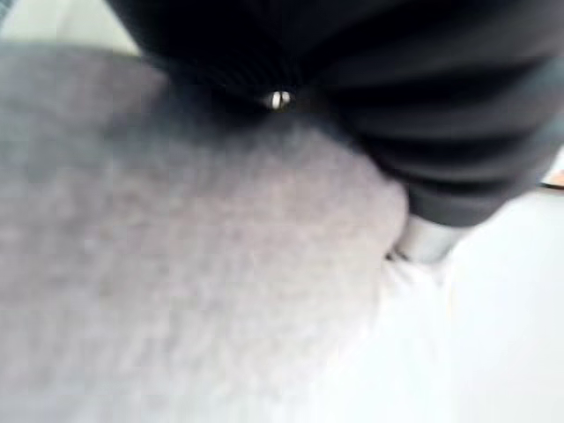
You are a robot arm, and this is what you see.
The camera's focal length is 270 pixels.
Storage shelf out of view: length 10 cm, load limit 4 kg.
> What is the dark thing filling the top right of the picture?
Folded black fabric, like a garment
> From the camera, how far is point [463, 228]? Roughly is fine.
10 cm.
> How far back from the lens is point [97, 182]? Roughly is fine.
5 cm.
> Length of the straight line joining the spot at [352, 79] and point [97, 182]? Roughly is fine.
5 cm.
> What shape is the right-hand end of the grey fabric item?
It has a rounded, curved shape.
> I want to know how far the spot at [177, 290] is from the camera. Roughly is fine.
5 cm.
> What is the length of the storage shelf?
10 cm
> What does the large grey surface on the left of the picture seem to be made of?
It seems to be made of woven or knitted fabric.
